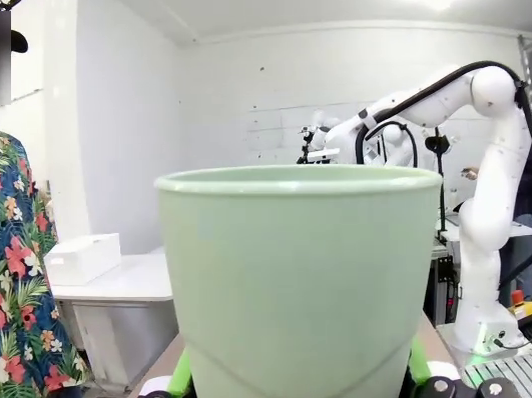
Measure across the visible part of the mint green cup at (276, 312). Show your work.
Real span ≈ 5.8 cm
Edges: (177, 316), (421, 308)
Span in the image = sqrt((421 - 177)^2 + (316 - 308)^2) = 244 px
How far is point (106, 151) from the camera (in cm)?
214.8
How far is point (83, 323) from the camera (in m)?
2.070
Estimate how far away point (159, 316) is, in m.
2.569
